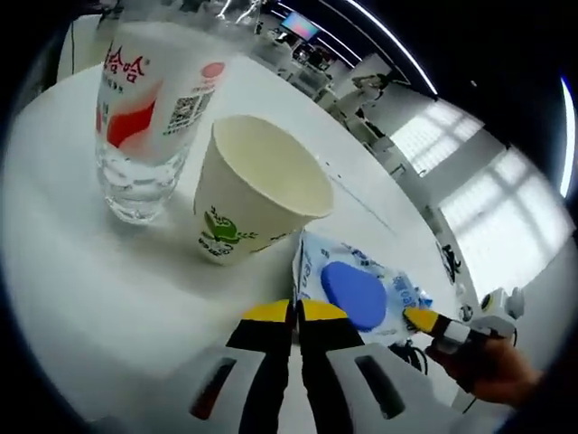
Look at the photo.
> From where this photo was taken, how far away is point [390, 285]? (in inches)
8.7 inches
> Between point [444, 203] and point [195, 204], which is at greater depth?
point [444, 203]
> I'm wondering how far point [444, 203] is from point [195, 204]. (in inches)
125.7 inches
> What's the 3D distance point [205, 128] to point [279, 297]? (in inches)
7.9 inches
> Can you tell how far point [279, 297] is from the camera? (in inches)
5.6 inches
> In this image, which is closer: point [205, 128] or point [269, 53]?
point [205, 128]
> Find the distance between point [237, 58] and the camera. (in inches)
19.1 inches
